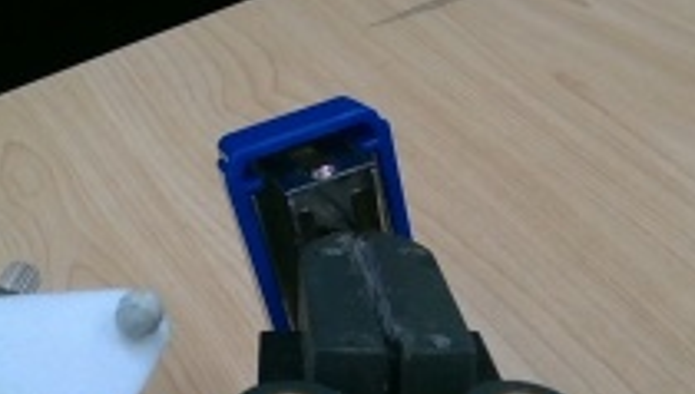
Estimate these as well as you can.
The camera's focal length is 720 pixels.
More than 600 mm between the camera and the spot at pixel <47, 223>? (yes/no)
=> no
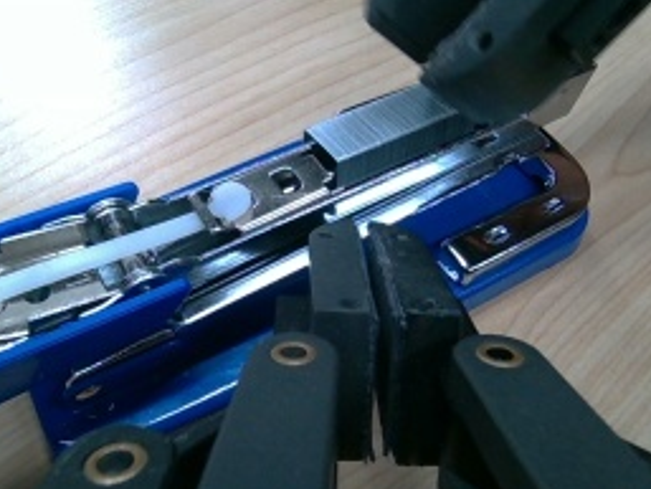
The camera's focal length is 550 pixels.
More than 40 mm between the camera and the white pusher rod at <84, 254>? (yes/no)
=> yes
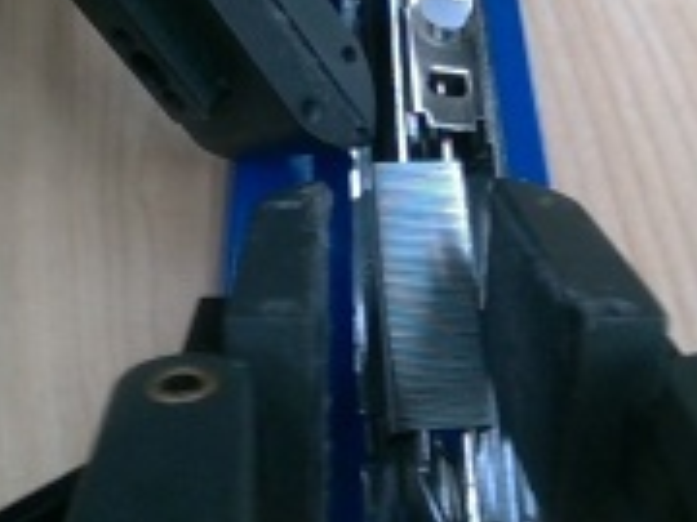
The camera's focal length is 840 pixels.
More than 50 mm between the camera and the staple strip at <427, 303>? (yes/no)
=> yes
